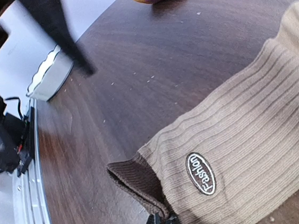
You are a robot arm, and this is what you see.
- How far left/right, up/down and in/out from the fingertips is the tan sock near [243, 142]? Reply in plain English.
- Looks like 43 mm to the right, 42 mm up and 17 mm forward.
